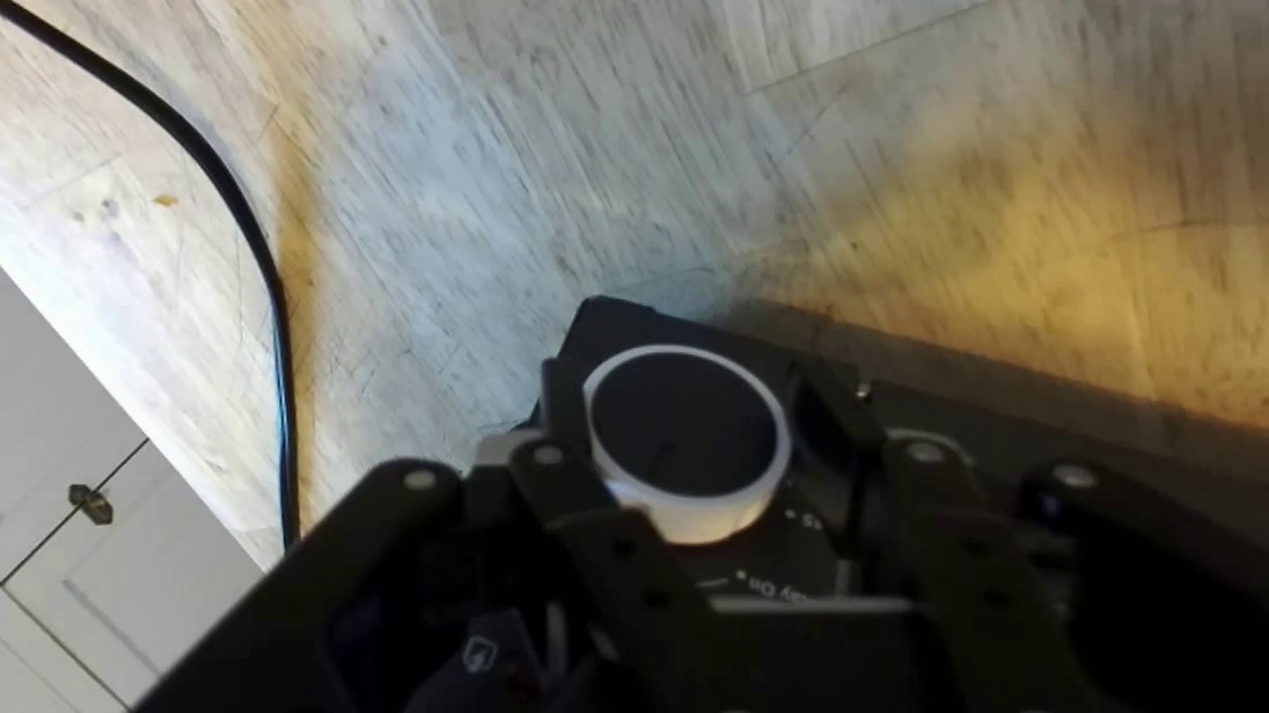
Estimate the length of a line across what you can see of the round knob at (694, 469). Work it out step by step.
Physical span ~ 4.4 cm
Opposite edges: (677, 344), (704, 543)
Span in the image = sqrt((704 - 677)**2 + (543 - 344)**2) = 201 px
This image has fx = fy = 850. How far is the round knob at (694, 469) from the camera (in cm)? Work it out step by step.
Distance from the camera = focal length * physical span / span in the image = 850 * 4.4 / 201 = 18.6 cm
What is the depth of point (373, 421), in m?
0.328
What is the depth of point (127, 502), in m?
1.428
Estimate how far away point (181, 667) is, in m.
0.085
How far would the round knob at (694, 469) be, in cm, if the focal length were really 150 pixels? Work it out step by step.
Distance from the camera = focal length * physical span / span in the image = 150 * 4.4 / 201 = 3.3 cm
